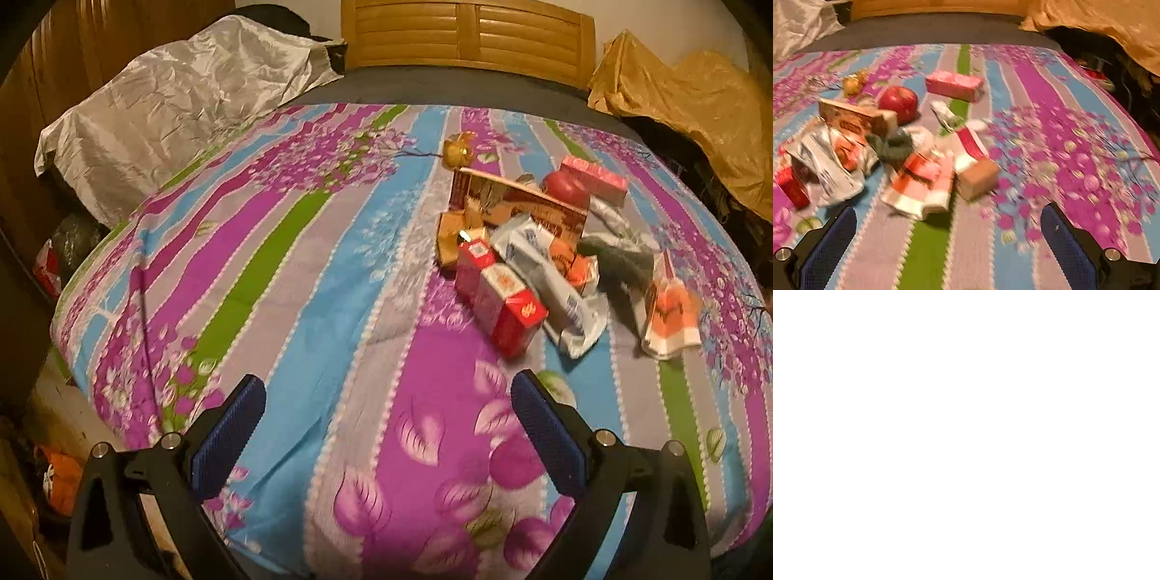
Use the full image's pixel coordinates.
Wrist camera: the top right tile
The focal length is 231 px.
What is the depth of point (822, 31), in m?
1.335
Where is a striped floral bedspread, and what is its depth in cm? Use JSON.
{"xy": [1080, 147], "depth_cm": 34.9}
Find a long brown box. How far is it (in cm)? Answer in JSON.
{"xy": [857, 118], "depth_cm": 35.2}
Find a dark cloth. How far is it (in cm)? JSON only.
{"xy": [893, 147], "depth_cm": 29.2}
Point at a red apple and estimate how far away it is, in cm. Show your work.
Pixel: (899, 102)
Edges: (885, 90), (916, 117)
Span in the image = √((916 − 885)² + (117 − 90)²) = 41 px
Physical span ≈ 7.9 cm
Distance = focal length × physical span / span in the image = 231 × 7.9 / 41 = 44.5 cm
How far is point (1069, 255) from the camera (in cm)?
7.7
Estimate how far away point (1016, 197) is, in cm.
28.1
